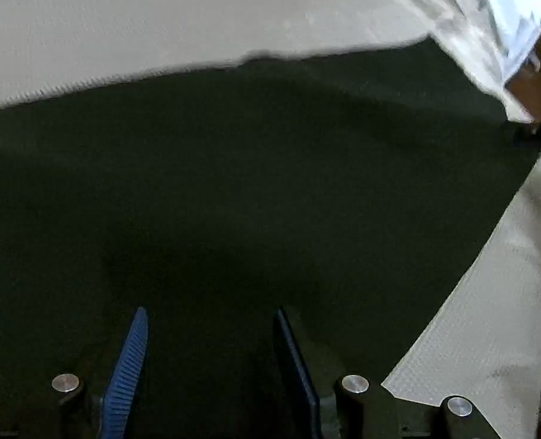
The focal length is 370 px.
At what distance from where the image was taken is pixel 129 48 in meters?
0.230

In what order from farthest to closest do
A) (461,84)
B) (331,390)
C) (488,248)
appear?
(461,84), (488,248), (331,390)

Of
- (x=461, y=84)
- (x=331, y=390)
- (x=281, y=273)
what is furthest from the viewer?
(x=461, y=84)

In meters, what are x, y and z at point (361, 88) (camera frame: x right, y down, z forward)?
(0.071, -0.097, 0.258)

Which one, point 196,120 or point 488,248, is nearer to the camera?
point 196,120

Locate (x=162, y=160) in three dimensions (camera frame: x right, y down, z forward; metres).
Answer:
(-0.050, -0.028, 0.165)

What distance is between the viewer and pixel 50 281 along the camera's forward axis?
118 mm

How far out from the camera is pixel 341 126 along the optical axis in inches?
8.63

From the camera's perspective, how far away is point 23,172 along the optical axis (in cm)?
13.5

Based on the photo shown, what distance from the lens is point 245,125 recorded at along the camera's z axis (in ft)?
0.639

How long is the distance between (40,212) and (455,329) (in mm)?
220

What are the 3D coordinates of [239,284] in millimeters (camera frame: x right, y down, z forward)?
(-12, 26, 144)

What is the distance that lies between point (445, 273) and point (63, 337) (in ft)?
0.626

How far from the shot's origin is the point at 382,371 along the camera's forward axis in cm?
15.1

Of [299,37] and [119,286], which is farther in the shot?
[299,37]

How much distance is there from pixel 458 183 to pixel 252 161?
0.152 meters

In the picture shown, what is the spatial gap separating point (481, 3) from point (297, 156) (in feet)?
2.933

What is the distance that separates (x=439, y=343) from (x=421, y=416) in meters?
0.120

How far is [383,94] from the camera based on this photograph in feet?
0.871

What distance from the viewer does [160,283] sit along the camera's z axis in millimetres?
134

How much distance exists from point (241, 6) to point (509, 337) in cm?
35.2

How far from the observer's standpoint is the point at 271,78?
220 millimetres

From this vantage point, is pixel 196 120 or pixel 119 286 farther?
pixel 196 120
